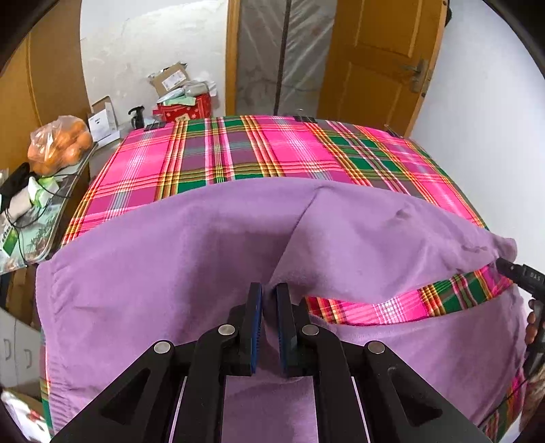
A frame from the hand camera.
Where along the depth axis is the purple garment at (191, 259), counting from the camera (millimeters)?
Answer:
Somewhere near 173 millimeters.
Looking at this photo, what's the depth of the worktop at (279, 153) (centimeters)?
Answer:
31.2 centimeters.
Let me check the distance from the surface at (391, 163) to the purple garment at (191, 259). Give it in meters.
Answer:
roughly 0.382 meters
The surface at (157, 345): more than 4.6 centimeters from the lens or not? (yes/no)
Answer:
Yes.
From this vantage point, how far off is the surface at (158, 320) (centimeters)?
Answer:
14.0 centimeters.
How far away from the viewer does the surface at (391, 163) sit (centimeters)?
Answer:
It's roughly 34.3 centimeters from the lens.
